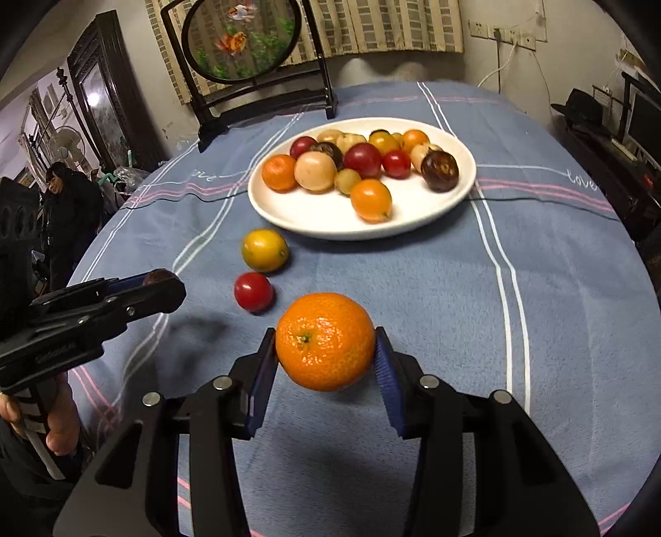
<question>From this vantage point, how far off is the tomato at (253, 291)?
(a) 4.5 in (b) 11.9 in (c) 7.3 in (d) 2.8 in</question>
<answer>(c)</answer>
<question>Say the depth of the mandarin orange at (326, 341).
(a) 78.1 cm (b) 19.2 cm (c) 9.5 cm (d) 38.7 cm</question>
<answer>(c)</answer>
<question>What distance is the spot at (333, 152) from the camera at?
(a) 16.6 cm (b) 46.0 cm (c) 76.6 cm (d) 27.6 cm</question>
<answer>(d)</answer>
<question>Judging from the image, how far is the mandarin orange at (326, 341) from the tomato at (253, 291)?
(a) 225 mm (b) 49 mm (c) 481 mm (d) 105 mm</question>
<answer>(d)</answer>
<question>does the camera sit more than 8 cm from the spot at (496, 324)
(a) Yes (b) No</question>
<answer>(a)</answer>
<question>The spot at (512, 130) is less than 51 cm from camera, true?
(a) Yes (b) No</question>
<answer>(a)</answer>
